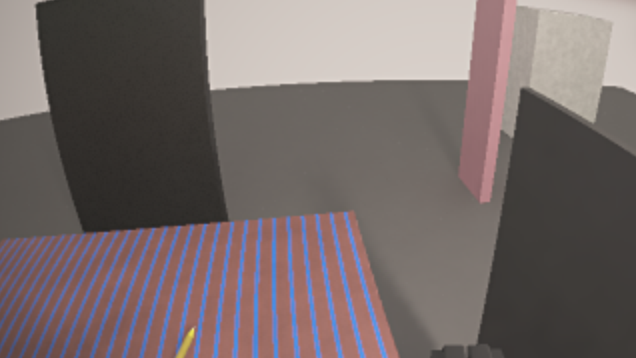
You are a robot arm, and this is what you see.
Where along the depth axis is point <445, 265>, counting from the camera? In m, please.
Estimated at 1.73 m.

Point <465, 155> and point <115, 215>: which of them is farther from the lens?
Point <465, 155>, I'd say.

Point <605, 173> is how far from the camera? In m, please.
0.49 m or so.

